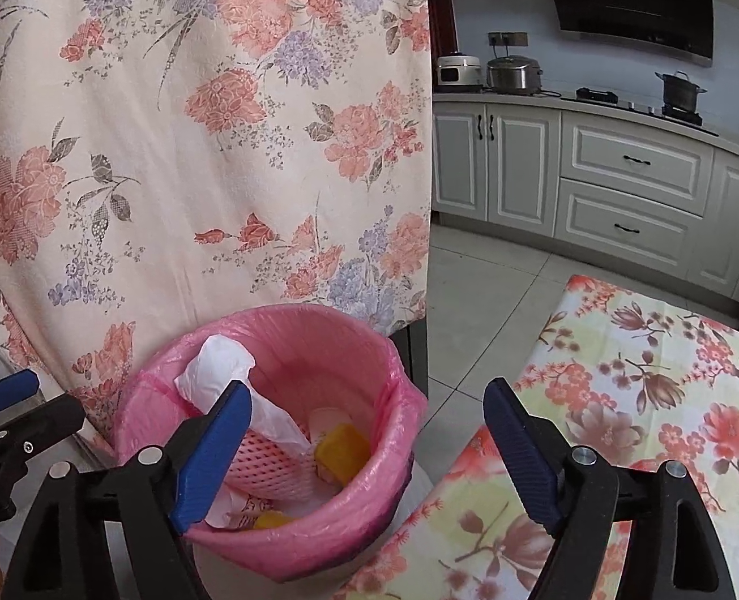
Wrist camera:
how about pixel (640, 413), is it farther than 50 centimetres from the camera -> no
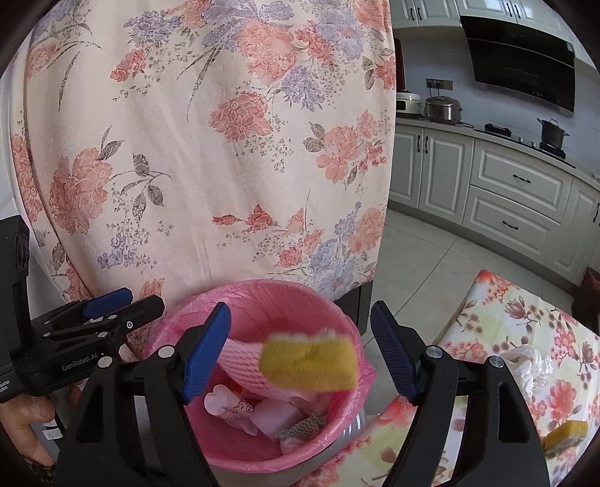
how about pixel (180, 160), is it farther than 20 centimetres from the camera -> yes
